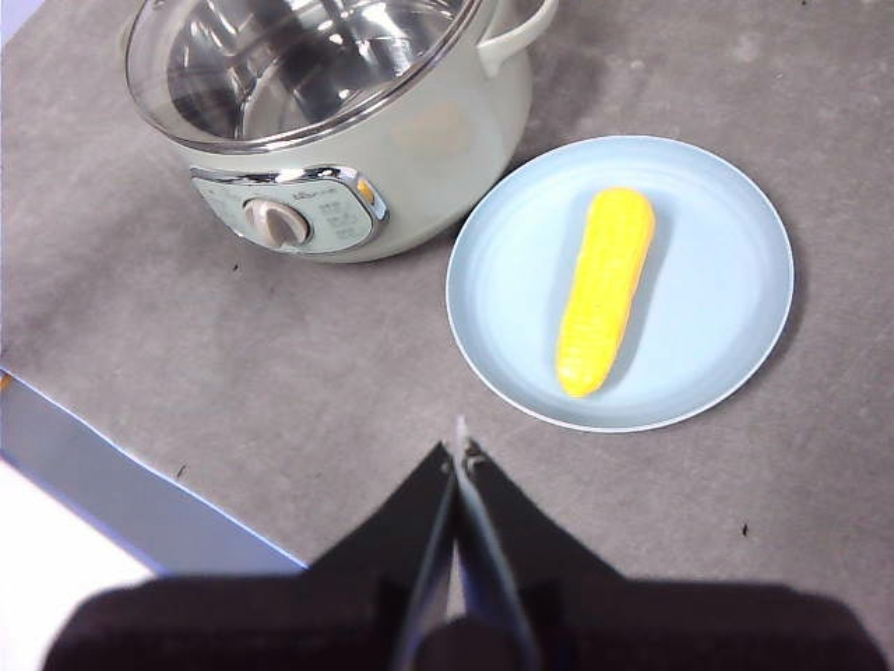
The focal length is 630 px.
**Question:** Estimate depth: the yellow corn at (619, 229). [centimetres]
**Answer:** Its depth is about 36.8 centimetres.

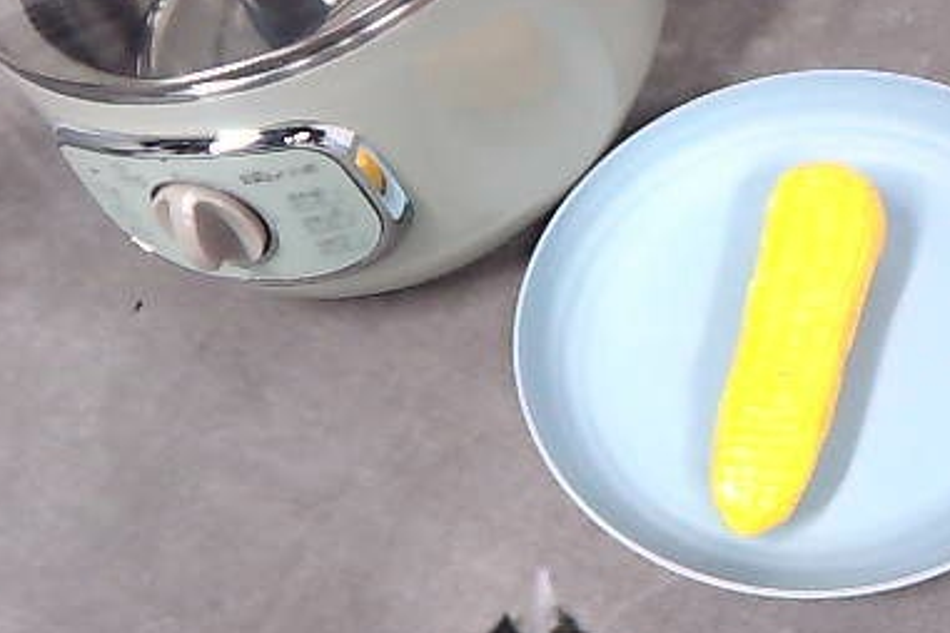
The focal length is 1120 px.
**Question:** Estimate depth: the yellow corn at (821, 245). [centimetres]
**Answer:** Its depth is about 36.8 centimetres.

